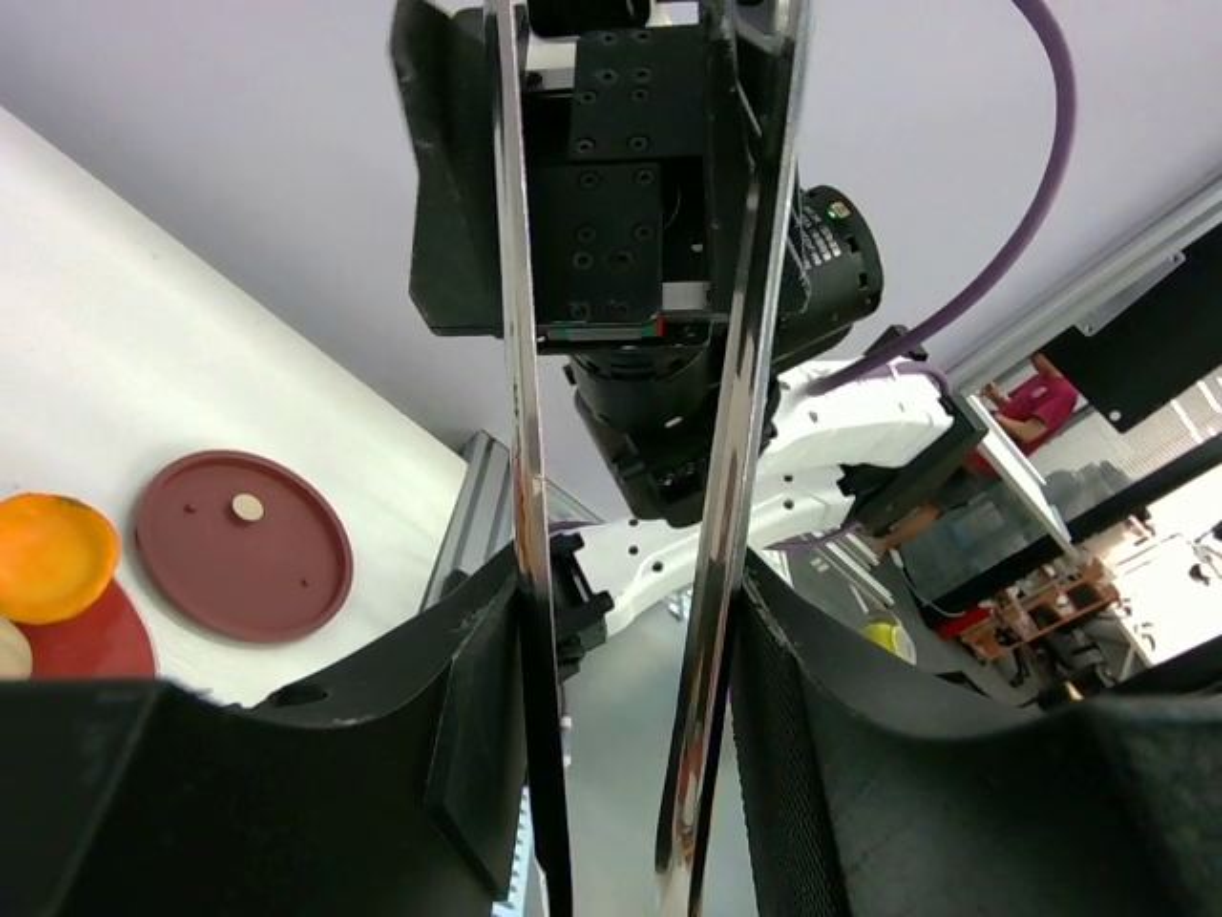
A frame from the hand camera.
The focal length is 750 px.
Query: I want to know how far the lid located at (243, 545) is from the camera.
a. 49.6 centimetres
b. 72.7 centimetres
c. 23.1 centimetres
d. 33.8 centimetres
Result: a
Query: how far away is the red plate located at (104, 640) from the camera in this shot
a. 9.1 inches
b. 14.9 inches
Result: b
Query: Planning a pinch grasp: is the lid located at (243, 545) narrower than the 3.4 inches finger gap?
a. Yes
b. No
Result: b
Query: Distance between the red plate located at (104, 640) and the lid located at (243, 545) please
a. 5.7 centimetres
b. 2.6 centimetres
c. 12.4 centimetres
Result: c
